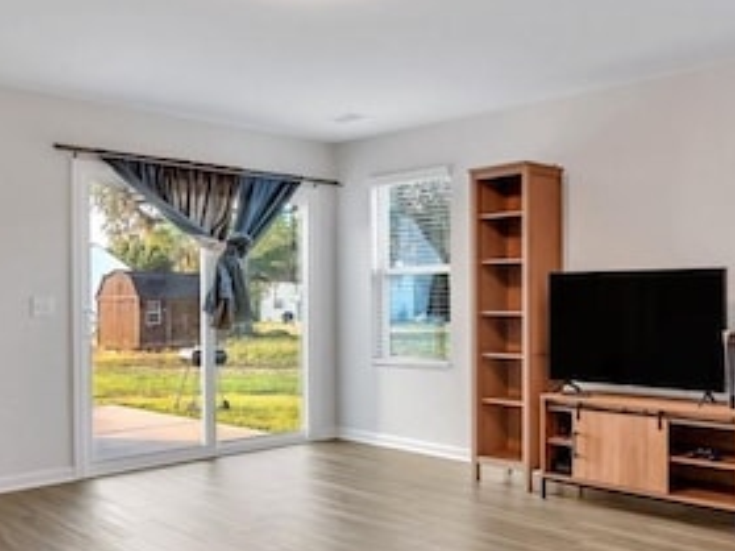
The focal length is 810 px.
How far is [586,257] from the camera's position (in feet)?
17.5

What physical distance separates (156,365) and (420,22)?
349 centimetres

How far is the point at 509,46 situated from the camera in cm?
454

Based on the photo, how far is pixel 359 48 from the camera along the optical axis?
471 cm

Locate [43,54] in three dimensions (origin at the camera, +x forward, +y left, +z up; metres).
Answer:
(5.06, 1.77, 1.23)

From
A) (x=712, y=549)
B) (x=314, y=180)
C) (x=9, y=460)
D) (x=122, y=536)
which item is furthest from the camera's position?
(x=314, y=180)

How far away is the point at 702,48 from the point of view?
4.40 meters

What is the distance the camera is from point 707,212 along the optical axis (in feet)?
15.2

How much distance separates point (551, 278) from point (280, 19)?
2234 mm

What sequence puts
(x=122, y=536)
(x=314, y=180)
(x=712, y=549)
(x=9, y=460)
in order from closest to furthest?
(x=712, y=549) → (x=122, y=536) → (x=9, y=460) → (x=314, y=180)

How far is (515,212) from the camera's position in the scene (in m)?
5.57

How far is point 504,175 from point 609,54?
1165mm

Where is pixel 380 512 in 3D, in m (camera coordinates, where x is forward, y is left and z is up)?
(4.72, -0.10, -1.38)

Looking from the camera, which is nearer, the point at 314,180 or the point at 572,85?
the point at 572,85

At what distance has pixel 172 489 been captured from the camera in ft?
18.2

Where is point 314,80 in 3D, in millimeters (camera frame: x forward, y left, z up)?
(5404, 296, 1235)

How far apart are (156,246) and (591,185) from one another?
3.27 metres

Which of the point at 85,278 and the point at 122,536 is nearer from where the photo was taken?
the point at 122,536

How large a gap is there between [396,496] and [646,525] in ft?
5.20

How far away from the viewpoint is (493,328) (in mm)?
5823

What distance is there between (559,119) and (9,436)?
4220 millimetres

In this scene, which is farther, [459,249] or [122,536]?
[459,249]

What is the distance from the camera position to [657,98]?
16.3 feet
